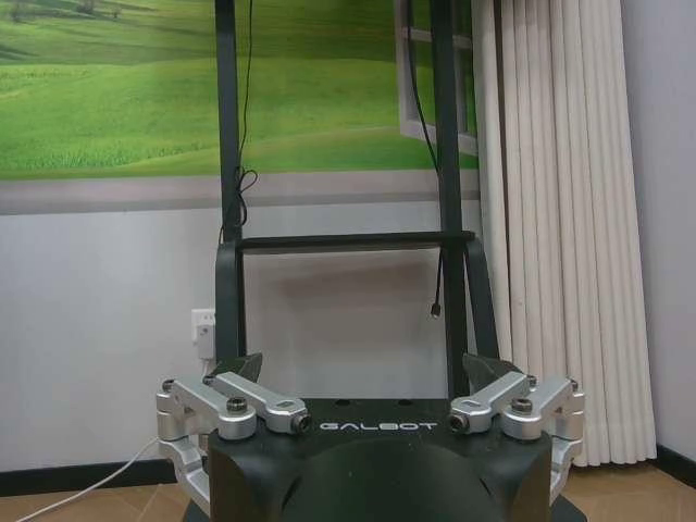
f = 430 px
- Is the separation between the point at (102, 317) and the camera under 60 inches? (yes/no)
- yes
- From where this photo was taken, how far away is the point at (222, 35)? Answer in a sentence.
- The camera sees the point at (222, 35) at a depth of 37.2 inches.
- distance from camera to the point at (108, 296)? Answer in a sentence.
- The camera is separated from the point at (108, 296) by 41.3 inches.
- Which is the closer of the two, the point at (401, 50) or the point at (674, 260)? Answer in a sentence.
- When the point at (401, 50) and the point at (674, 260) are compared by distance to the camera, the closer is the point at (674, 260).
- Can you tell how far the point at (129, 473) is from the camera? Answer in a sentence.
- From the viewpoint of this photo, the point at (129, 473) is 40.8 inches away.
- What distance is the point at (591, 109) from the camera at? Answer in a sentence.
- From where the picture was taken, the point at (591, 109) is about 40.0 inches away.
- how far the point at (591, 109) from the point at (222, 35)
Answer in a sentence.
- In the real scene, the point at (591, 109) and the point at (222, 35) are separated by 34.7 inches, point to point.
